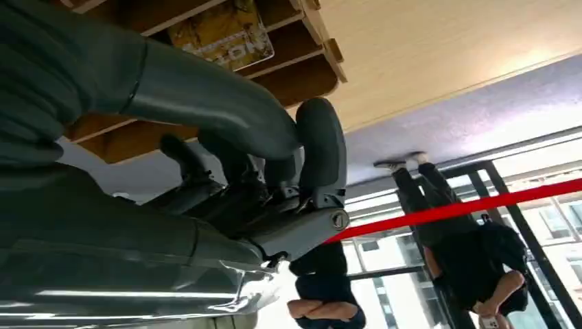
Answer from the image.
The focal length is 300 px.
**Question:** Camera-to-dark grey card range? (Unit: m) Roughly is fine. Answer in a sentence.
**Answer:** I can't find the dark grey card in this picture.

